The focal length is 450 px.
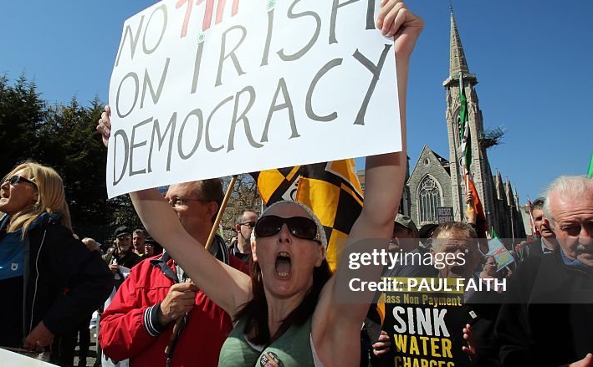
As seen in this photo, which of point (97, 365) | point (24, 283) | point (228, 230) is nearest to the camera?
point (24, 283)

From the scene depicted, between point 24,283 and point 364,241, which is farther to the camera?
point 24,283

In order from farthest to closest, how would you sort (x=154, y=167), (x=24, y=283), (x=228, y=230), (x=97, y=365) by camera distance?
(x=228, y=230) → (x=97, y=365) → (x=24, y=283) → (x=154, y=167)

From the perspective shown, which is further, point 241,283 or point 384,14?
point 241,283

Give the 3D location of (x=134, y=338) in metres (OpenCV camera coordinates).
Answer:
(-0.75, 0.72, 2.01)

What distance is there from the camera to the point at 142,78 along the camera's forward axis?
210 centimetres

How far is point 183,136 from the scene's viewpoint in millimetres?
1807

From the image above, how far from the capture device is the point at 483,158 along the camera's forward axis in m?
65.3

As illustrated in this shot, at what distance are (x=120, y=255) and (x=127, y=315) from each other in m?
6.39

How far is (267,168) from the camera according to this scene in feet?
4.97

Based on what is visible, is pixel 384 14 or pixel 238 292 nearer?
pixel 384 14

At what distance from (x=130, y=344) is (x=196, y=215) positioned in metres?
0.76

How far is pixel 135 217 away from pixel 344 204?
2643cm

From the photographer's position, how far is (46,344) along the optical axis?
2.27 m

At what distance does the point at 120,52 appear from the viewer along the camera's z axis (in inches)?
90.1

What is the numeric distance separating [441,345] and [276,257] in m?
1.53

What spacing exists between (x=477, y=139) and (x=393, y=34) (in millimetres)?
72230

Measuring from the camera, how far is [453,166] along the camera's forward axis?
6031 centimetres

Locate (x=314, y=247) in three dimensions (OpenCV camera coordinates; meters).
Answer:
(0.07, 0.26, 1.81)

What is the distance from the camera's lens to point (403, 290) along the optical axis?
118 inches

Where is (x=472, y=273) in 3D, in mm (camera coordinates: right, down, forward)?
(1189, 615, 3179)

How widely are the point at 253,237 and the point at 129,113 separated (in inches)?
34.3

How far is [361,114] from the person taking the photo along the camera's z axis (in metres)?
1.43
